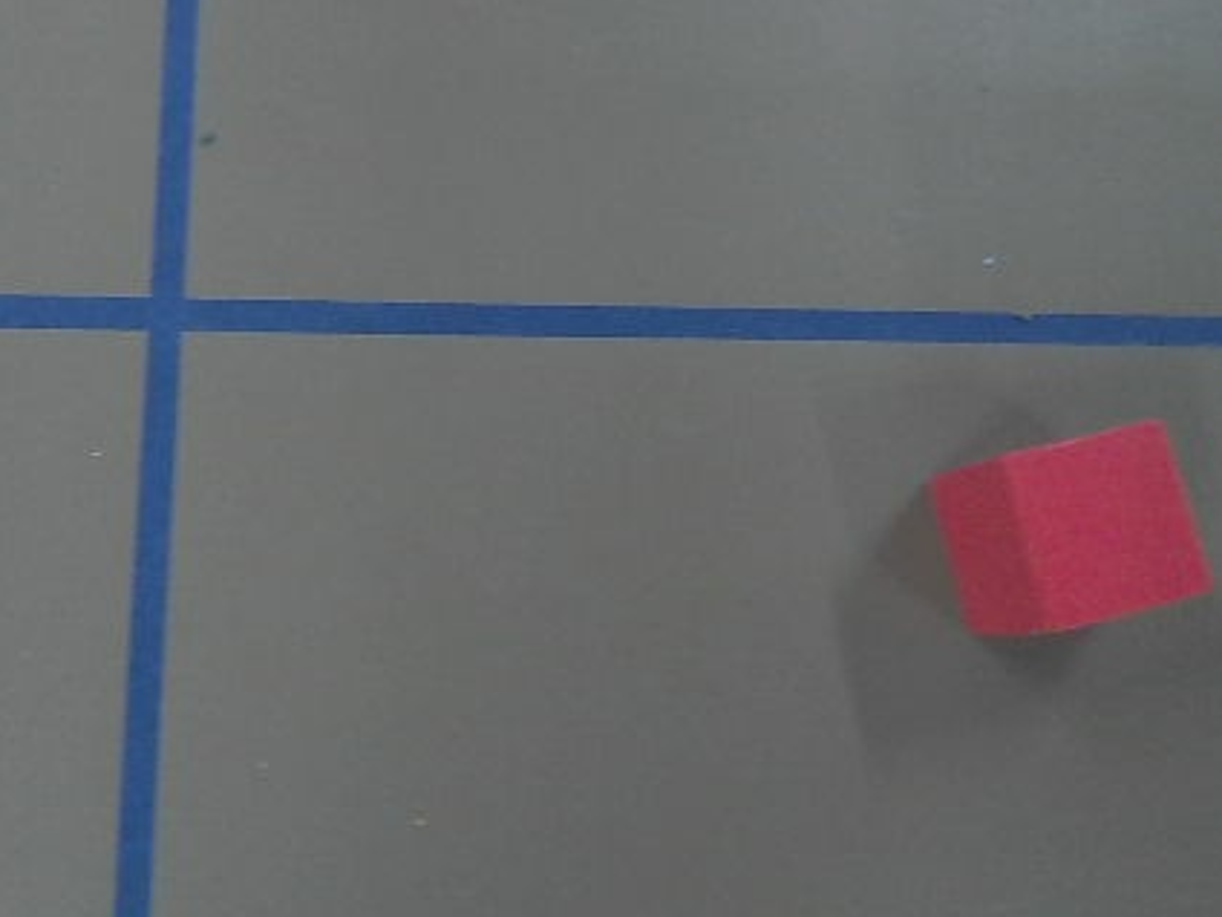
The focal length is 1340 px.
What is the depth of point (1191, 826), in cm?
40.5
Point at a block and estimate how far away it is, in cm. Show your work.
Position in the image: (1070, 534)
Opposite edges: (953, 565), (1189, 502)
Span in pixels = √((1189 − 953)² + (565 − 502)²) = 244 px
Real span ≈ 6.8 cm
Depth = focal length × real span ÷ span in pixels = 1340 × 6.8 ÷ 244 = 37.3 cm
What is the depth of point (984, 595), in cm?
39.6
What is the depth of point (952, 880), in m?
0.395
